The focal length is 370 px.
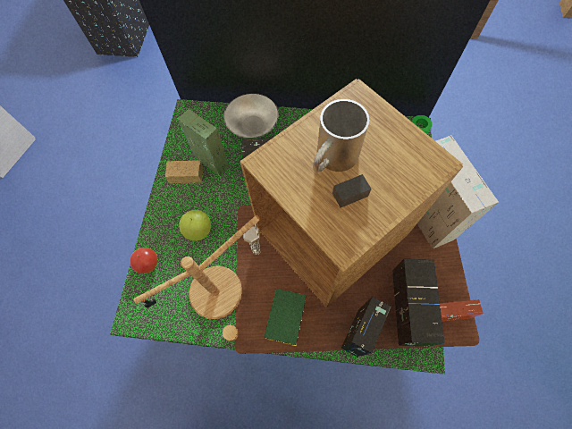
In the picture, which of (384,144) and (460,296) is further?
(460,296)

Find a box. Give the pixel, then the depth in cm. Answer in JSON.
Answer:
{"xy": [417, 303], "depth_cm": 72.5}

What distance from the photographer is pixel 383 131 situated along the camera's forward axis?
62.2 centimetres

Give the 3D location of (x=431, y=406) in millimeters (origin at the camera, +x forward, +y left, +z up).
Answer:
(1470, -583, -770)

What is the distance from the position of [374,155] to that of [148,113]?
181.3 centimetres

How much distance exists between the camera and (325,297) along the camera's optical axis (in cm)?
82.3

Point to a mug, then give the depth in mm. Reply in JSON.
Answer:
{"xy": [340, 124], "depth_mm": 588}

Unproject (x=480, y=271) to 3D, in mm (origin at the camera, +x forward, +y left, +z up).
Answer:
(1683, -894, -261)

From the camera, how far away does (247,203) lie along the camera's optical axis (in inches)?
36.59

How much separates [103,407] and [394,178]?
1546mm

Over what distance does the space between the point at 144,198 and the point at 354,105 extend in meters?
1.568

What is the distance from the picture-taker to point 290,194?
579 mm

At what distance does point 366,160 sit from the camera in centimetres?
60.0

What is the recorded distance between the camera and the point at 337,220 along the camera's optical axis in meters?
0.559

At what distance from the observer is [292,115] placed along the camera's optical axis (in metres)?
1.035

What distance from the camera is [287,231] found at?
0.888 m

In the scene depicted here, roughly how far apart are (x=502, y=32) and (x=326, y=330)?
238.3 cm

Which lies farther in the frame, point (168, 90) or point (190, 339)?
point (168, 90)

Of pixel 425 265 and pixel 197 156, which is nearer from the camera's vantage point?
pixel 425 265
